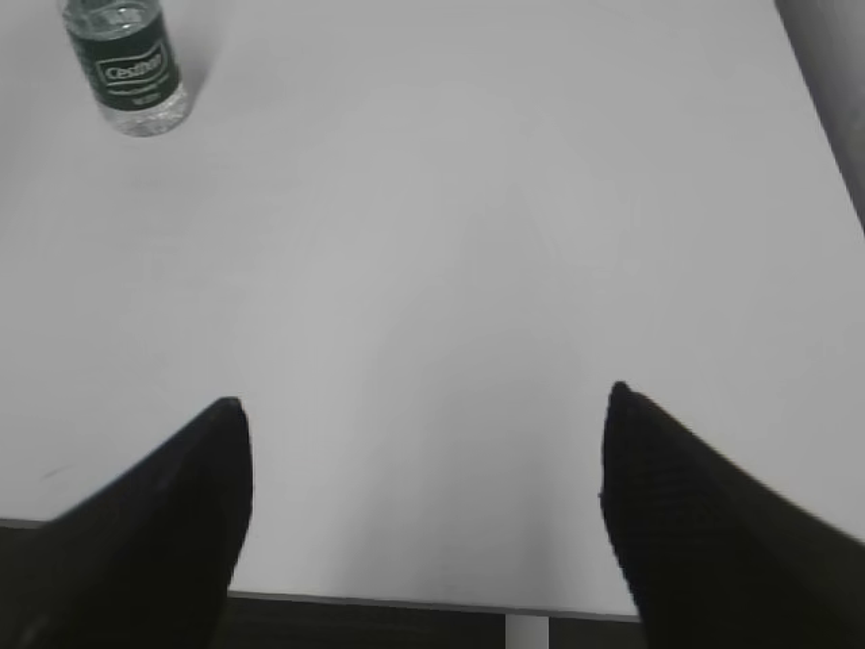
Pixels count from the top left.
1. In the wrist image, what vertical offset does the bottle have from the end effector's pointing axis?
Shift 5.1 cm up to line up.
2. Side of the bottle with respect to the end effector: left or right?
From what I can see, left.
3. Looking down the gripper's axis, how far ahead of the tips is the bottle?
Around 32.8 cm to go.
